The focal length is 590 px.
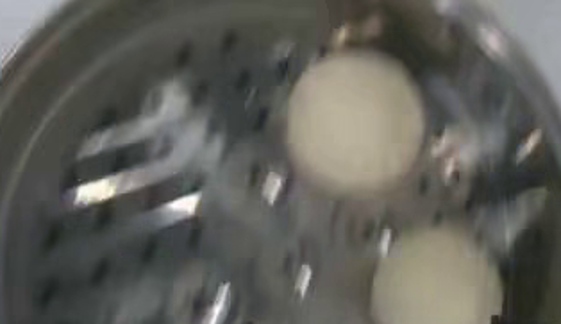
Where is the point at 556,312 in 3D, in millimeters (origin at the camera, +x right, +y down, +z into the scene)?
(145, 79, 291)

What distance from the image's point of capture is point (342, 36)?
326mm

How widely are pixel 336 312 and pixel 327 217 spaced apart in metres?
0.053

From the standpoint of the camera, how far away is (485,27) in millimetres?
301

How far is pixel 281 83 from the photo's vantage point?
330 millimetres

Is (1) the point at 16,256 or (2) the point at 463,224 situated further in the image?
(2) the point at 463,224

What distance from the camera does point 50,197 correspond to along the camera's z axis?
0.990ft

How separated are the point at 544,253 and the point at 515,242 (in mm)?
17

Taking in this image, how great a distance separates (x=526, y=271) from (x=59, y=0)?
0.384 meters

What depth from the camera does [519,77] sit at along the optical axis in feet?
0.992

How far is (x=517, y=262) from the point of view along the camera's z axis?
0.317 meters

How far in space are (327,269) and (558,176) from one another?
0.446ft

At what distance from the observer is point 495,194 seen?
327 millimetres

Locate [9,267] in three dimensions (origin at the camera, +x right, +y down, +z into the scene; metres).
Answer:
(-0.125, 0.050, 0.287)

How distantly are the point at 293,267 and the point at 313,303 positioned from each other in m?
0.023

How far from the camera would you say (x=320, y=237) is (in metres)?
0.326

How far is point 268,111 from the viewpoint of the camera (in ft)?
1.084

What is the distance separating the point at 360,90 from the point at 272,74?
0.055 m

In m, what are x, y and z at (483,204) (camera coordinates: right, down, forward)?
(0.117, 0.025, 0.327)
